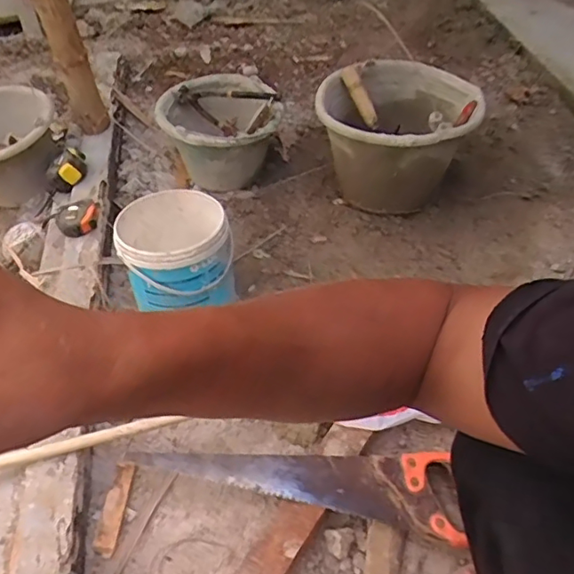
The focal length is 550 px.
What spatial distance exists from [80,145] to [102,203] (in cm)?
23.0

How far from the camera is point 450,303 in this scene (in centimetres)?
34.5

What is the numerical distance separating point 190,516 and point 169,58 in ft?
4.610

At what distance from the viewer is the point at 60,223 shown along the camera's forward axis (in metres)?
1.012

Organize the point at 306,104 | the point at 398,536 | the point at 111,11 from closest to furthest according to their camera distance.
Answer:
the point at 398,536, the point at 306,104, the point at 111,11

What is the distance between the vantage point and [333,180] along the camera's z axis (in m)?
1.162

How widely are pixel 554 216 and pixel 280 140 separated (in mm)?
611

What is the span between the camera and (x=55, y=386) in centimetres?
17.2

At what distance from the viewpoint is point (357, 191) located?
1081 mm

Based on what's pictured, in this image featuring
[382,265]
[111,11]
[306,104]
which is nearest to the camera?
[382,265]

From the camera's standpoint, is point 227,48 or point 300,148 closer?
point 300,148

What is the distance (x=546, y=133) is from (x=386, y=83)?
0.352m

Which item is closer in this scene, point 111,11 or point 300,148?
point 300,148

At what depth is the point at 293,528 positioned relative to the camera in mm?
665

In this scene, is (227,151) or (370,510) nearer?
(370,510)

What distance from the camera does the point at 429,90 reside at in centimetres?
108.3

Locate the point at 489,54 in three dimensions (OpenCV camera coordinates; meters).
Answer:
(0.506, -0.582, 1.387)

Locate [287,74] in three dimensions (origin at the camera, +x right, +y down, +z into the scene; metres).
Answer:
(0.001, -0.639, 1.664)

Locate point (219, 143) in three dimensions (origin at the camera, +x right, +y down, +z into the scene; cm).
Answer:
(-12.7, -27.1, 104.7)

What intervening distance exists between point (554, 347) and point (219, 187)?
3.269 ft

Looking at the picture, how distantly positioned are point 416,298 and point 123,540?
0.568 meters

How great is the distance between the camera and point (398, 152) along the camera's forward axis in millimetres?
943

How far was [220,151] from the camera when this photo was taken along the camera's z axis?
1.084 metres
